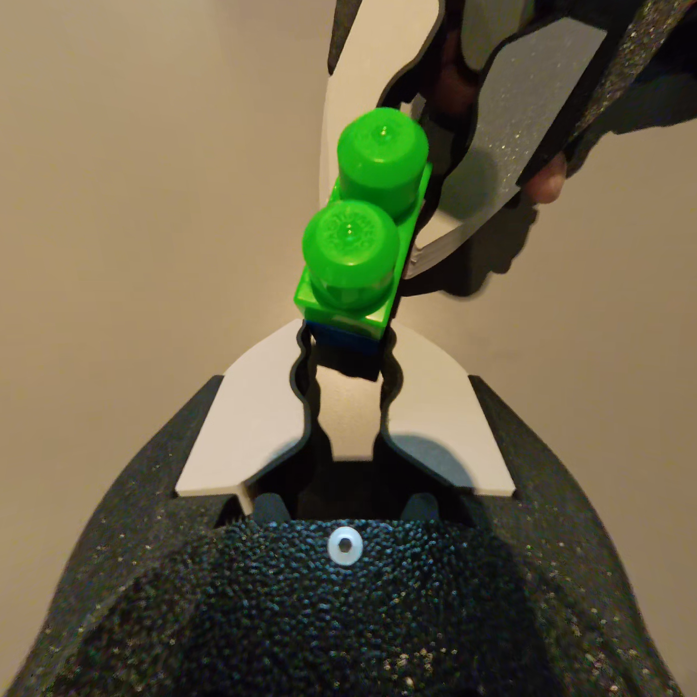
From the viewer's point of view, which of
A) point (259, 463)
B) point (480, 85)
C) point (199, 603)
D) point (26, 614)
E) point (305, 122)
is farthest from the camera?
point (305, 122)

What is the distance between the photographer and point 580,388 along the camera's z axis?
5.57 inches

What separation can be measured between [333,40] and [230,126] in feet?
0.344

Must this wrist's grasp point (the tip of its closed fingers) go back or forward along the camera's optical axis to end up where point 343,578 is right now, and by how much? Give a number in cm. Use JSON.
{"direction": "back", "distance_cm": 9.8}

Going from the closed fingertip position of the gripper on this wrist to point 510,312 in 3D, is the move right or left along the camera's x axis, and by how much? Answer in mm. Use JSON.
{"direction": "right", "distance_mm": 84}

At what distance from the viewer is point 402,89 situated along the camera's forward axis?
11.1 cm

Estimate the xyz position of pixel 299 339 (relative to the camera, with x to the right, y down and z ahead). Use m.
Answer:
(-0.019, -0.003, 0.112)

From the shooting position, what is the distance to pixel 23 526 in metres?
0.133

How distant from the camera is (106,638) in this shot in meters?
0.040

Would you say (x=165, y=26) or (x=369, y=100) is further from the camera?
(x=165, y=26)

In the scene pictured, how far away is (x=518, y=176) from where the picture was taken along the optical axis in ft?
0.338

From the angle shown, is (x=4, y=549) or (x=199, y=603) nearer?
(x=199, y=603)

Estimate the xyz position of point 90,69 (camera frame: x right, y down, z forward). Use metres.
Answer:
(-0.168, -0.182, 0.190)

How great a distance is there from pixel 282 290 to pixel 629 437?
0.183 m

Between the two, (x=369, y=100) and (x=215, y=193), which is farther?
(x=215, y=193)

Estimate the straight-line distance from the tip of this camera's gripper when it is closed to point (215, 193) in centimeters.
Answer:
11.4

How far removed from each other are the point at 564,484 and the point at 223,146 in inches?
8.87

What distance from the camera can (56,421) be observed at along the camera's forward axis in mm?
143

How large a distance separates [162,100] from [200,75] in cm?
3.0

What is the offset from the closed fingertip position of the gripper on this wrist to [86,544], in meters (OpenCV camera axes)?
(-0.047, 0.045, -0.091)

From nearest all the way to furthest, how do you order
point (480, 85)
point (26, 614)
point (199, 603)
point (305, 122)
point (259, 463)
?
point (199, 603), point (259, 463), point (480, 85), point (26, 614), point (305, 122)

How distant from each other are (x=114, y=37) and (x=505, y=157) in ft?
0.890

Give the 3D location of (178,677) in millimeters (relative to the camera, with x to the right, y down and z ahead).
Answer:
(-22, 42, 37)

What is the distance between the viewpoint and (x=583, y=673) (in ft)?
0.125

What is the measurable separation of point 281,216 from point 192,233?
0.167ft

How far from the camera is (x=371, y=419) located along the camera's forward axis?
0.462 feet

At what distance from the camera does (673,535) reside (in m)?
0.127
